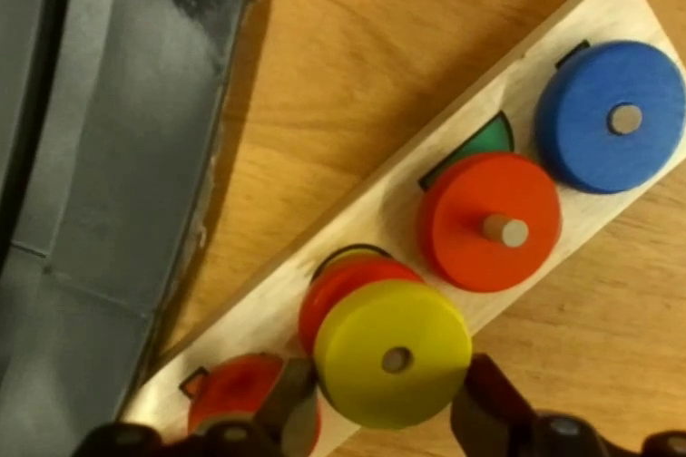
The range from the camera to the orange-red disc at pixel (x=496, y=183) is 16.6 centimeters.
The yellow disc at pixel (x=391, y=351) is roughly 3.5 centimeters across.
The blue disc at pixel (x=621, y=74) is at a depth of 16.5 centimeters.
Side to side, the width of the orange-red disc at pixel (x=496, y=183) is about 3.6 centimeters.
